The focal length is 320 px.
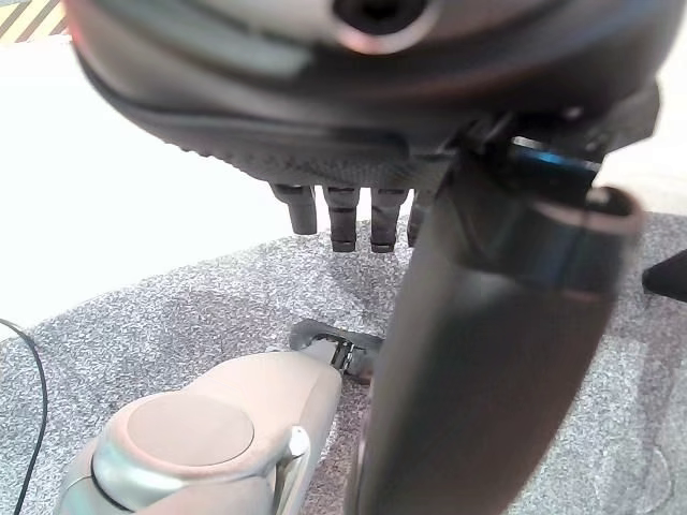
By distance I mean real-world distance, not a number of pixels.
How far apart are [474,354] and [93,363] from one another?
59.7 cm

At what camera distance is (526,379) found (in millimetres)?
64

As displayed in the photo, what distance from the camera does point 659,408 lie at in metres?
0.496

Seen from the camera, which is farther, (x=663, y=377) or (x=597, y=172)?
(x=663, y=377)

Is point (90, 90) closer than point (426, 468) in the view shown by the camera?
No

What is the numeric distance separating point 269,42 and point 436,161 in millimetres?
37

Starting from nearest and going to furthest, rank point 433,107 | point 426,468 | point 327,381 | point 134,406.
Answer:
point 433,107 → point 426,468 → point 134,406 → point 327,381

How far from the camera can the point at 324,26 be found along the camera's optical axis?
0.167 ft

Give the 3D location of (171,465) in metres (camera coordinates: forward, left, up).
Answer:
(0.149, 0.086, -0.090)

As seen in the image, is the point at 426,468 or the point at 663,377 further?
the point at 663,377

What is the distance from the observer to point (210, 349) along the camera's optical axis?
0.488m

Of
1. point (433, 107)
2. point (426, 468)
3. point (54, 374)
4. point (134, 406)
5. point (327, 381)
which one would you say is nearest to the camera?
point (433, 107)

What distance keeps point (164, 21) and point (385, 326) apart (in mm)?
474

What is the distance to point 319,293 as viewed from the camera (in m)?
0.503

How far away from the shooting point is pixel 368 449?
93 millimetres

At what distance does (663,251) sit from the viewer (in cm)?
50.8

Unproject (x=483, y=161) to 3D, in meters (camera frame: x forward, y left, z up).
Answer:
(0.062, -0.024, 0.020)

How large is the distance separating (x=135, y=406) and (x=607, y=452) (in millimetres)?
618

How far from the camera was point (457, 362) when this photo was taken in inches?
2.63

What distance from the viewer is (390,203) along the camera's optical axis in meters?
0.172

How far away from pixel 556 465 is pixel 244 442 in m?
0.509

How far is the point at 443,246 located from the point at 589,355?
3.5 centimetres

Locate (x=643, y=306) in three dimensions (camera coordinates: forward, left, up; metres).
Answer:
(0.509, -0.445, -0.059)
